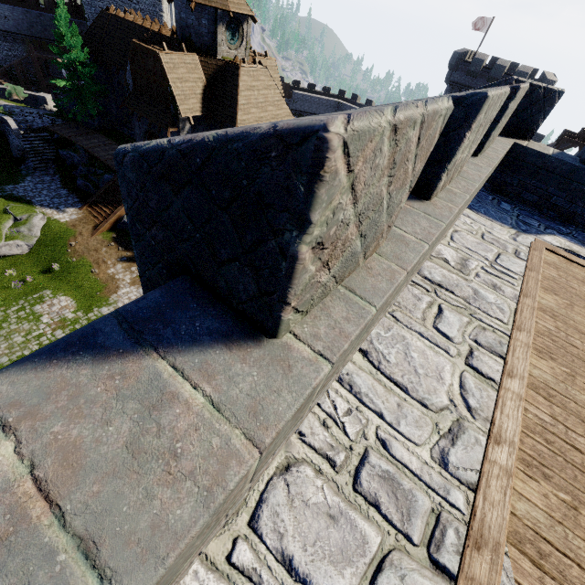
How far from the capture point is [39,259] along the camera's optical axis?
21266mm

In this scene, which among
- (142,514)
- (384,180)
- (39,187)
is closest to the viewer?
(142,514)

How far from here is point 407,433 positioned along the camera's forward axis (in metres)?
2.33

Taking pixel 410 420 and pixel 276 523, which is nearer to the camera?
pixel 276 523

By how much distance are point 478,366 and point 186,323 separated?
9.58 ft

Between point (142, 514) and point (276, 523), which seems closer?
point (142, 514)

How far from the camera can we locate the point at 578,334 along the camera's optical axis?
3686 mm

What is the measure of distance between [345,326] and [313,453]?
108cm

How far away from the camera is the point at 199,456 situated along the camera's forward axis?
1.04 metres

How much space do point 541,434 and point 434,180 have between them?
98.9 inches

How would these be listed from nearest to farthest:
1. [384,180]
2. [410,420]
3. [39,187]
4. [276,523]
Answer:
[384,180] → [276,523] → [410,420] → [39,187]

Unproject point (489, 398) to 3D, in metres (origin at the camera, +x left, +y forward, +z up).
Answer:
(-1.84, 2.73, -0.98)

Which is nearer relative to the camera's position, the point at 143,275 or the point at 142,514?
the point at 142,514

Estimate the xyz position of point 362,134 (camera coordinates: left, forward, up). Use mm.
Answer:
(-218, 913, 492)

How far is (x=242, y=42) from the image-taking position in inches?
899

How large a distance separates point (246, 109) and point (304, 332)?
25102 millimetres

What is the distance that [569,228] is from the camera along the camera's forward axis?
615 centimetres

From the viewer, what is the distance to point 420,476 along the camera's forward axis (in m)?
2.12

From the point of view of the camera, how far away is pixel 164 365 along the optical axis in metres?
1.26

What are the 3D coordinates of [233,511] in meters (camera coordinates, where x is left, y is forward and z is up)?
(0.35, 1.72, -1.29)

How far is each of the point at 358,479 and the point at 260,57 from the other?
108 ft

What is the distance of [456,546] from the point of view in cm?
187

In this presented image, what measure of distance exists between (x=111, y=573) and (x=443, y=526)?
6.65 ft
